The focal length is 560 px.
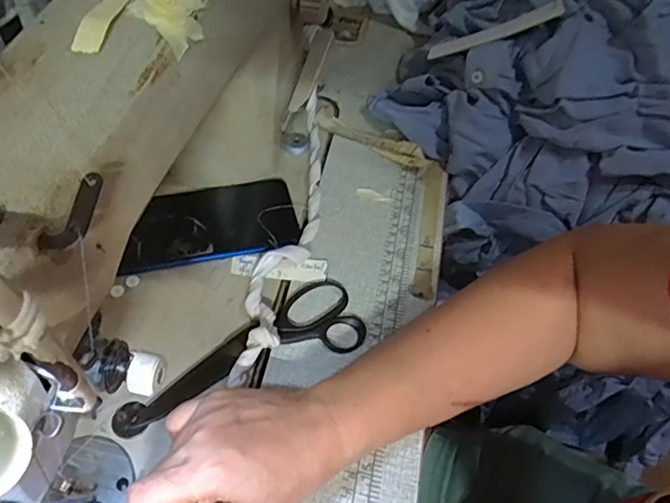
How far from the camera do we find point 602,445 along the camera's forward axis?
58.9 cm

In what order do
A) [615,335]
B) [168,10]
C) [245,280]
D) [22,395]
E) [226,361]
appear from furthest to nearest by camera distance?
1. [245,280]
2. [226,361]
3. [615,335]
4. [168,10]
5. [22,395]

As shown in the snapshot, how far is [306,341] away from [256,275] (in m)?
0.066

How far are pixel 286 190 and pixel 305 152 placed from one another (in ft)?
0.159

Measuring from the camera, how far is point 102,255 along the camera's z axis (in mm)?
227

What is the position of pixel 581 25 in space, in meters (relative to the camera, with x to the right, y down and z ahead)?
(0.214, -0.198, 0.504)

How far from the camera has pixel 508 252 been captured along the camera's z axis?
0.547 meters

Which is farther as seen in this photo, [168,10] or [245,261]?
[245,261]

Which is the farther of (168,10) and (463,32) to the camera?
(463,32)

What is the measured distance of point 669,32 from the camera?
48.5cm

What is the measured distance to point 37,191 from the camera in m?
0.196

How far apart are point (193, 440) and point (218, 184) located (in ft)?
0.834

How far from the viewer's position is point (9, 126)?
0.680ft

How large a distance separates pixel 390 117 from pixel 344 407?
12.46 inches

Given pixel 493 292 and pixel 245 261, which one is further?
pixel 245 261

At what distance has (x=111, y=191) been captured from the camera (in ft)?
0.749

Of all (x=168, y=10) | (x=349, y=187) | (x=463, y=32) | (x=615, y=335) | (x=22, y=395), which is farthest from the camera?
(x=463, y=32)

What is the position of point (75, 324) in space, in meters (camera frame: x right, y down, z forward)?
(-0.104, 0.029, 0.216)

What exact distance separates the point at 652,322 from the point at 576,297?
5.1cm

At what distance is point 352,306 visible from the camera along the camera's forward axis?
42.8cm

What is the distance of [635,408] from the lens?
531 mm

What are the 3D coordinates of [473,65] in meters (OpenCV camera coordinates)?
(0.125, -0.169, 0.517)

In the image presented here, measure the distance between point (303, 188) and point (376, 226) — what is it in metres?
0.075
